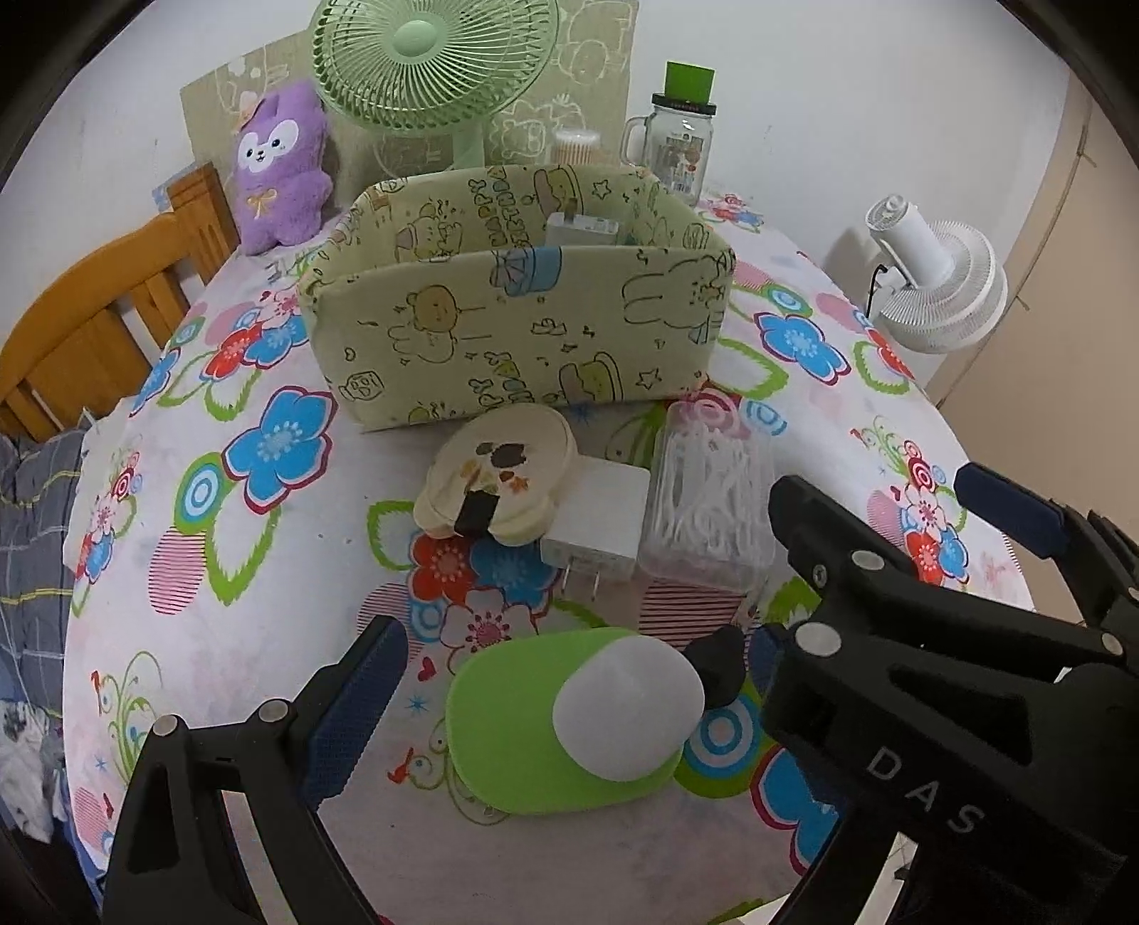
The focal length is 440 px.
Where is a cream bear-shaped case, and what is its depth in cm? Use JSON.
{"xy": [502, 472], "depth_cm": 18.9}
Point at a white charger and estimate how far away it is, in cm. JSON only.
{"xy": [581, 230], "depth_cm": 24.2}
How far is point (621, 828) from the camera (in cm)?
13.6
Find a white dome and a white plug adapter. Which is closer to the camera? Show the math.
White dome: at (569, 719), depth ≈ 13.5 cm
White plug adapter: at (602, 526), depth ≈ 17.7 cm
Comparison: 13.5 < 17.7
Closer: white dome
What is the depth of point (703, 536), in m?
0.18
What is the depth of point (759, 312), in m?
0.31
